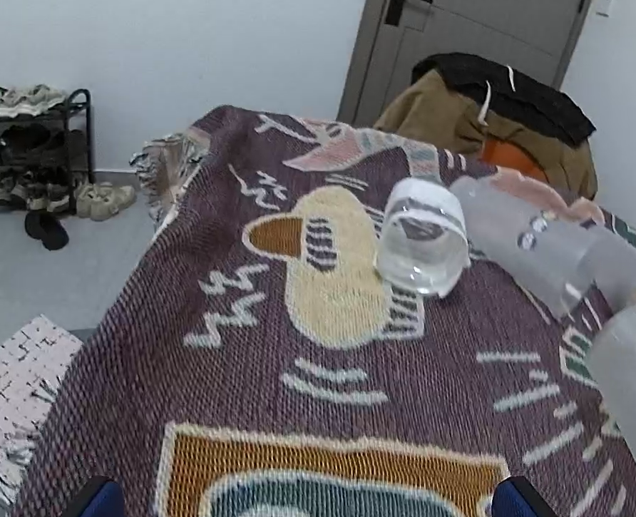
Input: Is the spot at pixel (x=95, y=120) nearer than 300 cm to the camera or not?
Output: yes
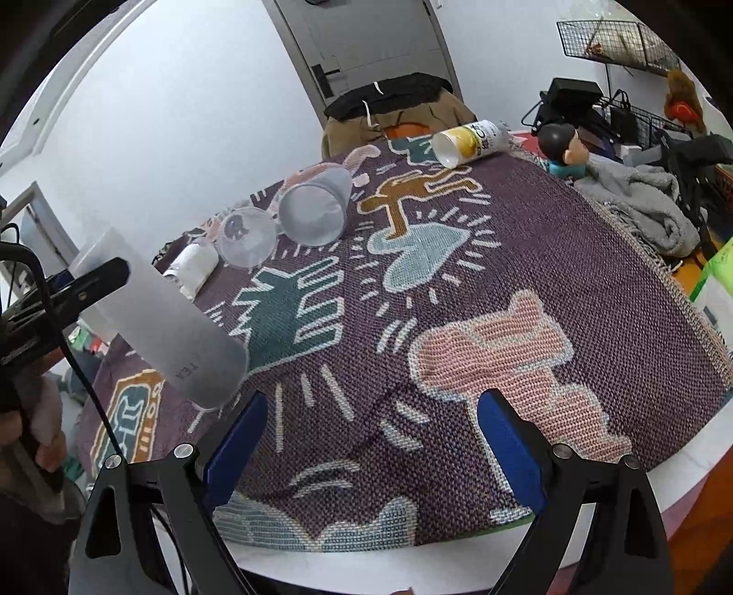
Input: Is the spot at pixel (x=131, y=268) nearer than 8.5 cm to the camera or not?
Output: no
